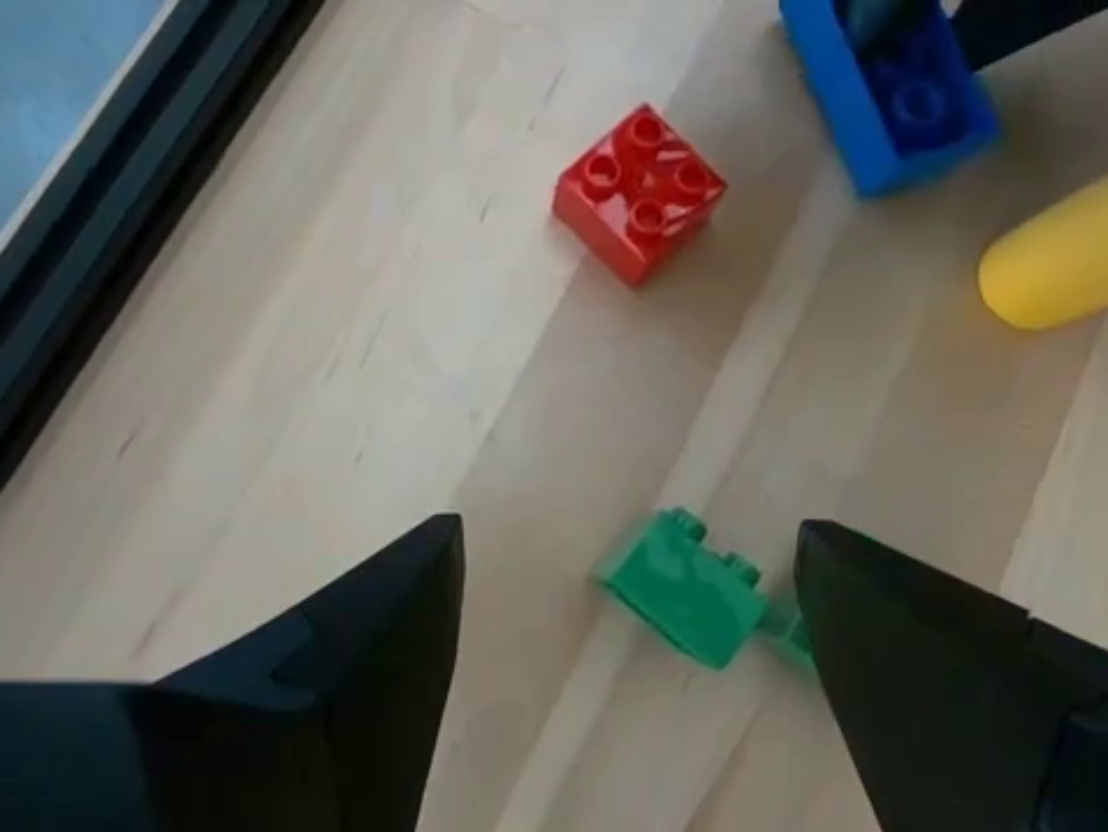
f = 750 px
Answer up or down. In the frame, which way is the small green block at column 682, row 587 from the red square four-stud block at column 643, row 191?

down

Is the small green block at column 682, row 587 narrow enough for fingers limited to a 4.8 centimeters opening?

Yes.

